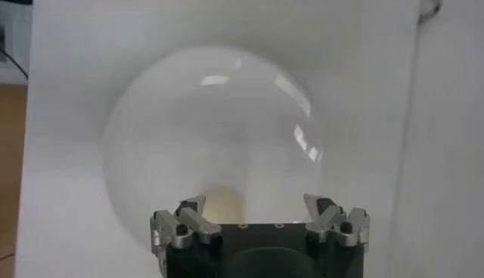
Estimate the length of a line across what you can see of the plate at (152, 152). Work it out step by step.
Physical size ≈ 30.6 cm
Opposite edges: (105, 160), (316, 121)
Size in pixels = √((316 − 105)² + (160 − 121)²) = 215 px
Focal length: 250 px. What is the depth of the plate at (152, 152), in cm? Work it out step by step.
Distance from the camera = focal length × physical size / size in pixels = 250 × 30.6 / 215 = 35.6 cm
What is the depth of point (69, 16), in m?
0.310
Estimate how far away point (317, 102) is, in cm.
40.4
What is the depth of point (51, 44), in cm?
30.6
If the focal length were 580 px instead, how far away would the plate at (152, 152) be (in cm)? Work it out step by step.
Distance from the camera = focal length × physical size / size in pixels = 580 × 30.6 / 215 = 82.5 cm
